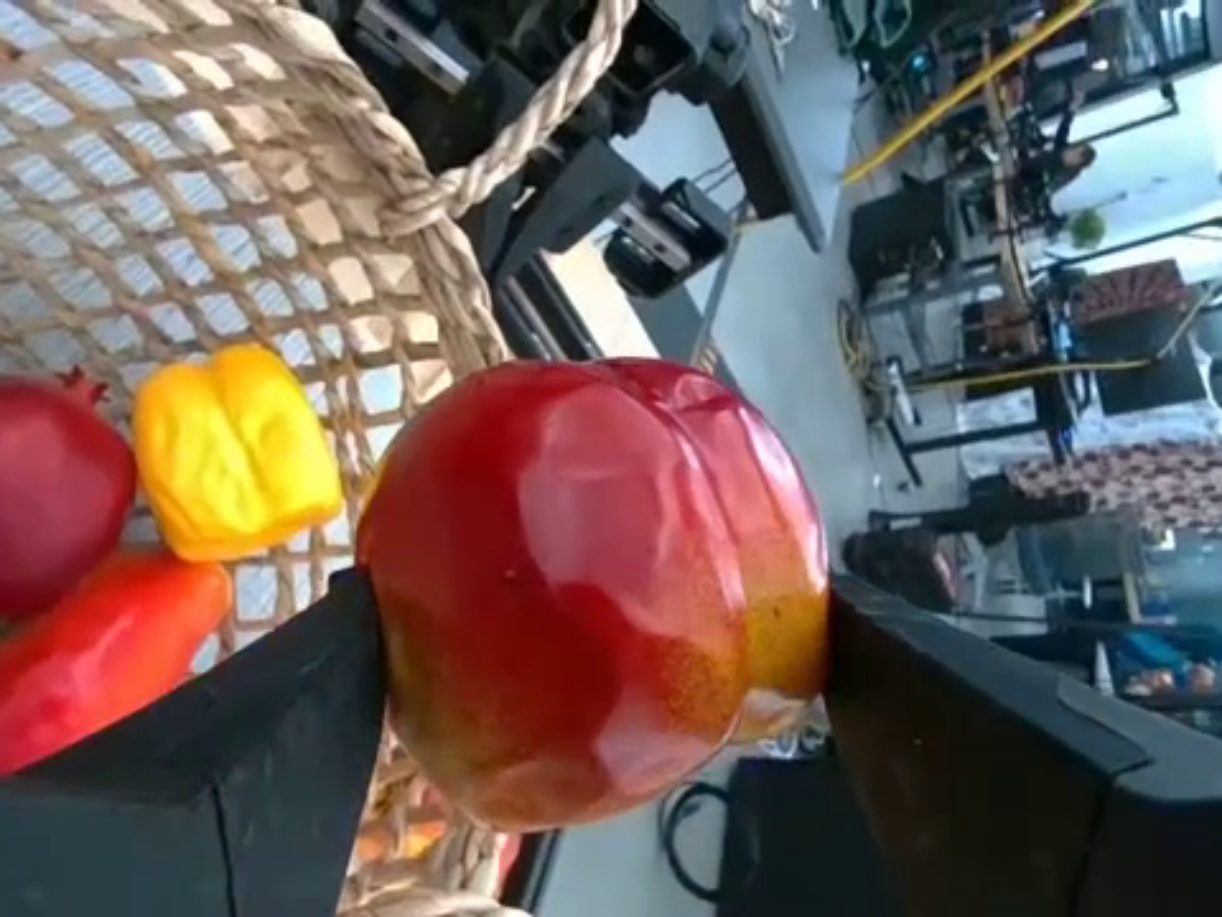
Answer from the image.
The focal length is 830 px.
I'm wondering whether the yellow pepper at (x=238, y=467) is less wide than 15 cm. yes
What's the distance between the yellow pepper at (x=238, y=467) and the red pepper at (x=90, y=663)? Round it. approximately 8 cm
